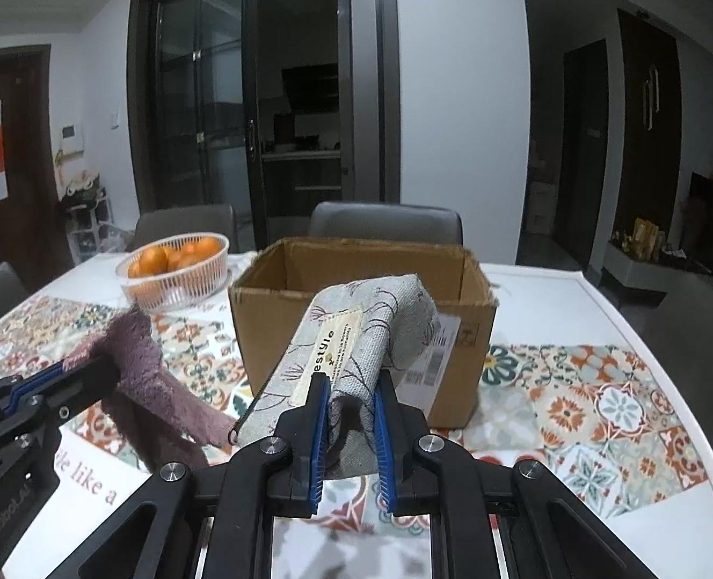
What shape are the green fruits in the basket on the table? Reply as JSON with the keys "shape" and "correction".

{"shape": "round", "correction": "The fruits are orange, not green."}

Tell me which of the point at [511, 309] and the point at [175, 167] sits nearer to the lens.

The point at [511, 309] is in front.

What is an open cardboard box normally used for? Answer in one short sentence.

It is used for storing or shipping things.

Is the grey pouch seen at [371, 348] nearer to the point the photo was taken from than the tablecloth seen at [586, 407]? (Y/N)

Y

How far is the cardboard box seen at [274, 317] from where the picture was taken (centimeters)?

It's about 27.9 centimetres away.

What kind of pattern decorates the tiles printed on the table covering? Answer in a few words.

Colourful floral and geometric motifs

